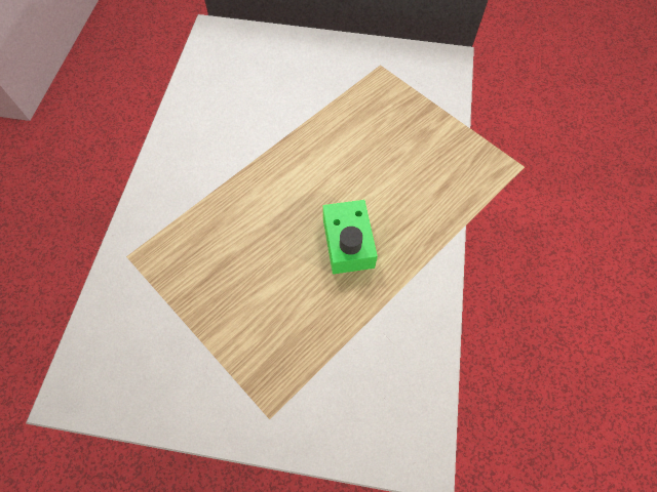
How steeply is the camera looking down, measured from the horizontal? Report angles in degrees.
64 deg

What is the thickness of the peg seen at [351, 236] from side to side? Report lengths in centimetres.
3.1 centimetres

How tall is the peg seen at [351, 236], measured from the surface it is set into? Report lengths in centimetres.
2.6 centimetres

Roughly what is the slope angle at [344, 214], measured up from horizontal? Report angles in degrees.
1 deg

